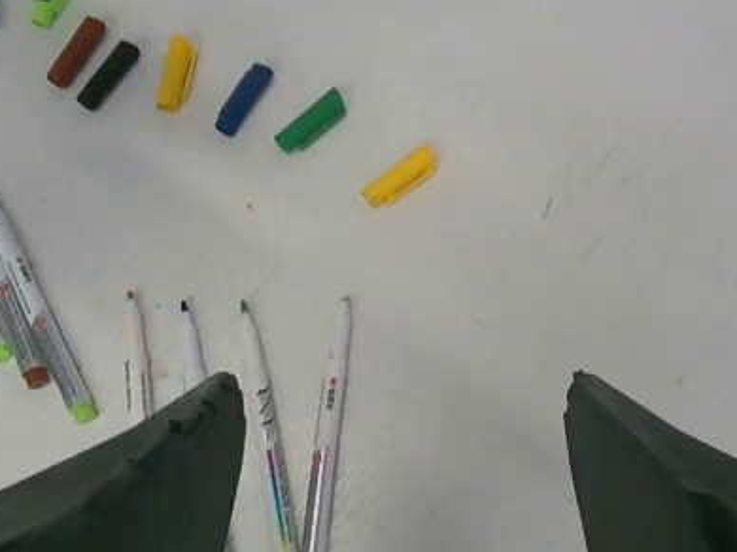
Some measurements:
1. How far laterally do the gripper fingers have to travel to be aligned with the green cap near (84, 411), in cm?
From here, 15.3 cm to the left.
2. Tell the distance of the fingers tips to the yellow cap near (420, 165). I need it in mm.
241 mm, roughly.
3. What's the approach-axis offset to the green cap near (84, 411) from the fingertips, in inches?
3.9 in ahead.
